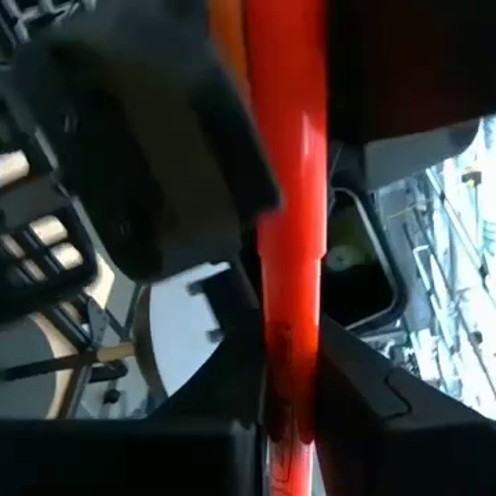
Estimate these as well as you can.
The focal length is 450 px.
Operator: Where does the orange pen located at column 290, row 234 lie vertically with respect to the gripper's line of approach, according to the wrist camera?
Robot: Up by 32 millimetres
